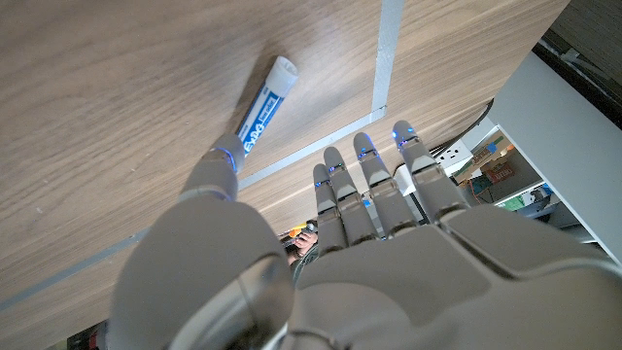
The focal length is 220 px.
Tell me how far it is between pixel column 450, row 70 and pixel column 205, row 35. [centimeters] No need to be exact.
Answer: approximately 26 cm
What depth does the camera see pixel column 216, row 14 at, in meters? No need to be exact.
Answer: approximately 0.12 m
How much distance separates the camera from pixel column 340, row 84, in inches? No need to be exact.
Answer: approximately 8 in
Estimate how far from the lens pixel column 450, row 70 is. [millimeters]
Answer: approximately 250 mm
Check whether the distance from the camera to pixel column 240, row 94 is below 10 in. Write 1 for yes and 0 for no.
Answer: 1
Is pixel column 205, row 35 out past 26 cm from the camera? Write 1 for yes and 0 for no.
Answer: 0
